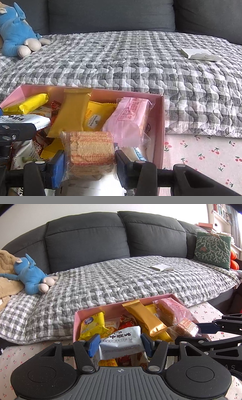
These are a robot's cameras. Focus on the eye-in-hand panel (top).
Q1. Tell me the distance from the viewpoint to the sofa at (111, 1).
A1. 69.4cm

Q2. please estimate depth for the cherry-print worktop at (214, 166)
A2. 22.9cm

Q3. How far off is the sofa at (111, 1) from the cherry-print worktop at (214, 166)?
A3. 70.2cm

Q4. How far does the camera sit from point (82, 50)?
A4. 51.6cm

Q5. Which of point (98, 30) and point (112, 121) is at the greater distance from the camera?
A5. point (98, 30)

